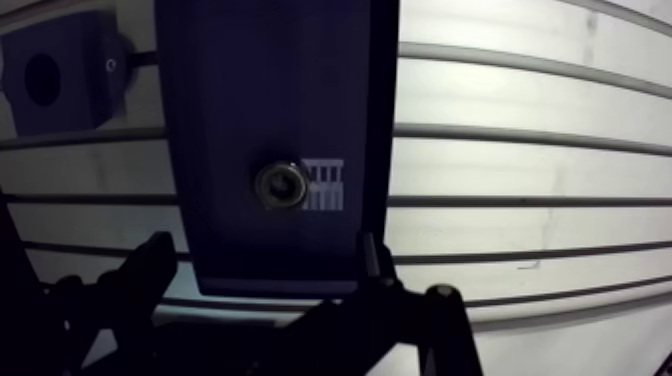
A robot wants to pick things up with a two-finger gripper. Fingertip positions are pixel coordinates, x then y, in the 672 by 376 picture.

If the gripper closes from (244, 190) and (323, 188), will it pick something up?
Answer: Yes

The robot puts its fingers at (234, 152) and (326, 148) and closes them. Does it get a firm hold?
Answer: No

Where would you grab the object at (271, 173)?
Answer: [[238, 186], [329, 184]]

